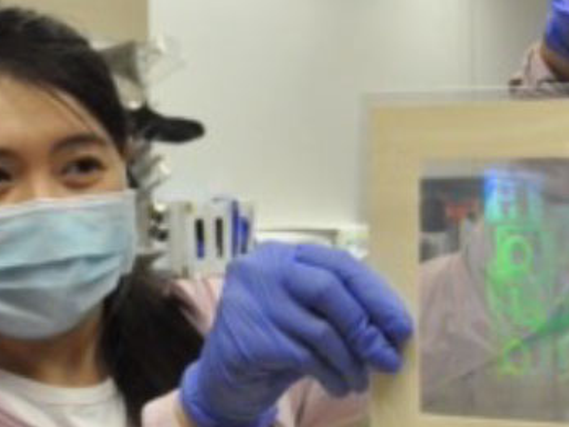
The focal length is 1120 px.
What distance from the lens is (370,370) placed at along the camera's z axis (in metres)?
0.74

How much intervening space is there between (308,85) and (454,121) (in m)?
3.27

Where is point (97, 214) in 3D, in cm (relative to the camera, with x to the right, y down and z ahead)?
(-19, 0, 117)

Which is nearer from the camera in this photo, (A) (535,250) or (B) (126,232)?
(A) (535,250)

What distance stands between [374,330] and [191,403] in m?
0.12

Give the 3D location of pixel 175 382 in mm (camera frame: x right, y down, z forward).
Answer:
(-111, 176, 1198)

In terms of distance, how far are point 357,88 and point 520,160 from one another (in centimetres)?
368

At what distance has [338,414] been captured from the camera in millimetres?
1315

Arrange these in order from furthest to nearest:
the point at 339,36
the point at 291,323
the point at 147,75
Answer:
the point at 339,36 > the point at 147,75 > the point at 291,323

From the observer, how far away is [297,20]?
3.91 meters

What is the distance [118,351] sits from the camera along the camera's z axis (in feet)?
4.06

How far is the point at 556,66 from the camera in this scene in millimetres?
1093

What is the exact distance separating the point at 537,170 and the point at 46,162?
578 millimetres

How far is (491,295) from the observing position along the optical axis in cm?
76

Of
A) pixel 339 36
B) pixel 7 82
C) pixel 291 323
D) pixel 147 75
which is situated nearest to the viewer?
pixel 291 323

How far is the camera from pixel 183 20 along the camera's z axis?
336 centimetres

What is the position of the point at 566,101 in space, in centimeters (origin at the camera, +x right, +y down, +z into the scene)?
(18, -7, 71)

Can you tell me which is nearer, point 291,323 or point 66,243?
point 291,323

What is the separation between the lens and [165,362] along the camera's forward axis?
1.21 meters

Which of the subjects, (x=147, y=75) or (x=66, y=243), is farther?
(x=147, y=75)

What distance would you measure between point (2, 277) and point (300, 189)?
282cm

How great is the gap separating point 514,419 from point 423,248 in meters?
0.13

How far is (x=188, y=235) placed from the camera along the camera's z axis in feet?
9.54
